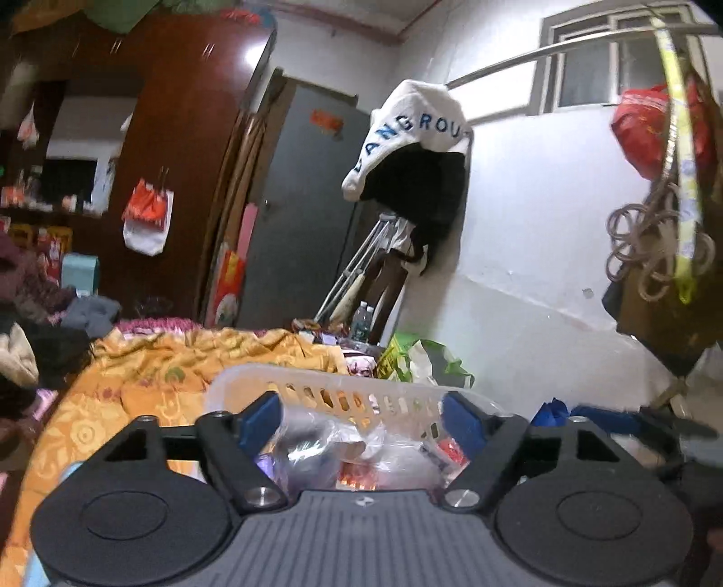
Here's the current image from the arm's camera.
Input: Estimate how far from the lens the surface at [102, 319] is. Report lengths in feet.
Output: 3.3 ft
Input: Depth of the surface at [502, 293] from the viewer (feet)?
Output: 3.4 ft
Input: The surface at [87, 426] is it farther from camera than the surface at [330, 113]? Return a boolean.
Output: false
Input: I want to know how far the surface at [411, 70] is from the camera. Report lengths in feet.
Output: 6.6 ft
